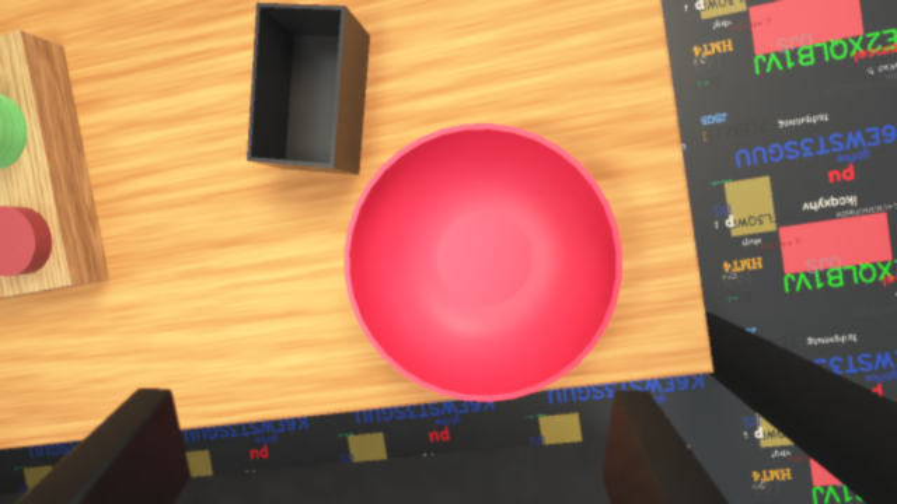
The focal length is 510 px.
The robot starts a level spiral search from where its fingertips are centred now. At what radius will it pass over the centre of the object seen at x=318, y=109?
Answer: 15.1cm
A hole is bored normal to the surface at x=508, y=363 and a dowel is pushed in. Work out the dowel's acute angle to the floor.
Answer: 36 deg
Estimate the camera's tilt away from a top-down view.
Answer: 9 deg
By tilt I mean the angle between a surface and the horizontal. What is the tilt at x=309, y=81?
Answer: 0 deg
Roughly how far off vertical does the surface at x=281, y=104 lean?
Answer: 0 deg
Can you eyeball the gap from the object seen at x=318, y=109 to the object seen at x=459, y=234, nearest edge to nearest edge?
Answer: 2.1cm
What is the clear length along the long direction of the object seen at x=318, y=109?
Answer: 8.1cm
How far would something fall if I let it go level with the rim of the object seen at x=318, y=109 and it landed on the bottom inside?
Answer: 4.2cm
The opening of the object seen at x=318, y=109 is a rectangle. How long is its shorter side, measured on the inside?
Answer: 4.6cm
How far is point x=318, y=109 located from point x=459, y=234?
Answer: 11.8cm
